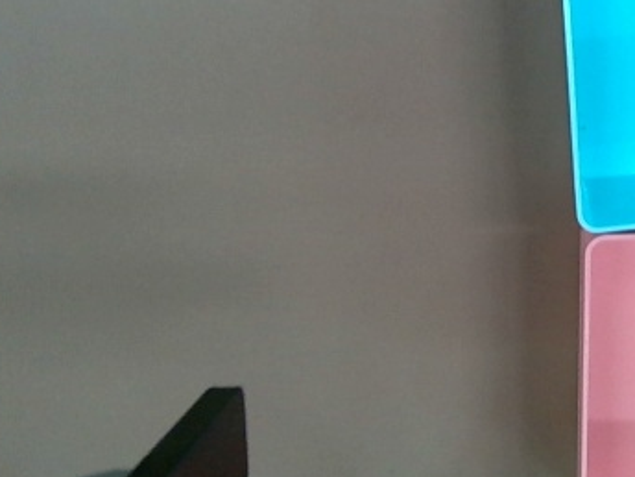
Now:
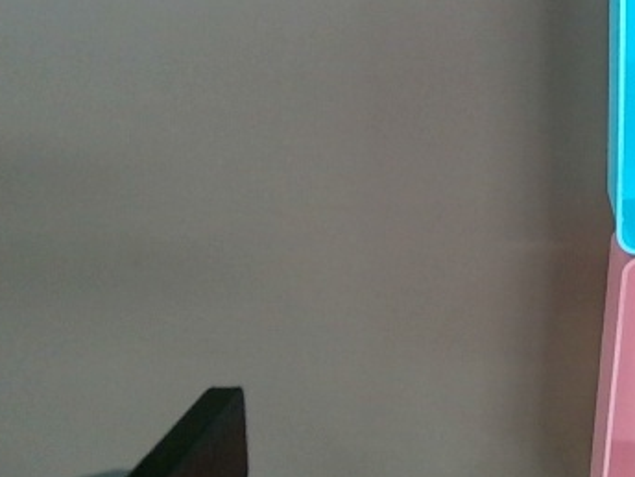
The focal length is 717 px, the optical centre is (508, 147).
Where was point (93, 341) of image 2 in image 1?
[61, 451]
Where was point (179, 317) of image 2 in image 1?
[146, 422]
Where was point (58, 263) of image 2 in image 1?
[25, 375]
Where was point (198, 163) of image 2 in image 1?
[159, 270]
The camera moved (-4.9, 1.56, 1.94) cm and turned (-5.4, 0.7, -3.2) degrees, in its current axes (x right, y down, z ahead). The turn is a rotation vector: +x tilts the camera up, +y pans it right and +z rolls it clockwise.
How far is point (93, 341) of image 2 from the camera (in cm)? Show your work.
Match in image 1: (61, 451)
Lens distortion: too large to triangulate
Depth ~ 58.3 cm
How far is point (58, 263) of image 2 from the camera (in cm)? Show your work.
Match in image 1: (25, 375)
Lens distortion: too large to triangulate
Depth ~ 56.4 cm
